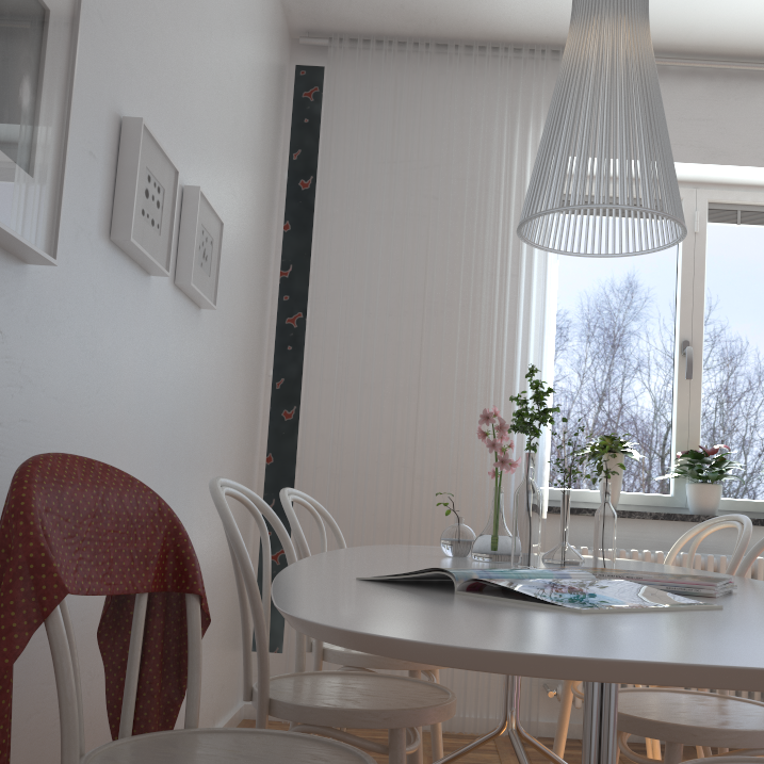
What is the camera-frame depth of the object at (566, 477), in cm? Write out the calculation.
Edge pixels: (566, 417), (562, 567)
True size across the line of sight ~ 29.8 cm
Apparent size = sqrt((566 - 562)**2 + (567 - 417)**2) = 150 px
Focal length ~ 940 px
Depth = focal length * true size / apparent size = 940 * 29.8 / 150 = 186.7 cm
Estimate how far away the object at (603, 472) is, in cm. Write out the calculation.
Edge pixels: (600, 435), (612, 567)
True size across the line of sight ~ 28.2 cm
Apparent size = sqrt((612 - 600)**2 + (567 - 435)**2) = 133 px
Depth = focal length * true size / apparent size = 940 * 28.2 / 133 = 199.3 cm
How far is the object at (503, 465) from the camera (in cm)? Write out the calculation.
Edge pixels: (498, 408), (492, 561)
True size across the line of sight ~ 34.2 cm
Apparent size = sqrt((498 - 492)**2 + (561 - 408)**2) = 153 px
Depth = focal length * true size / apparent size = 940 * 34.2 / 153 = 210.1 cm
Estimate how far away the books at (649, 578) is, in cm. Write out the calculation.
Edge pixels: (555, 574), (735, 586)
True size across the line of sight ~ 28.8 cm
Apparent size = sqrt((735 - 555)**2 + (586 - 574)**2) = 180 px
Depth = focal length * true size / apparent size = 940 * 28.8 / 180 = 150.4 cm
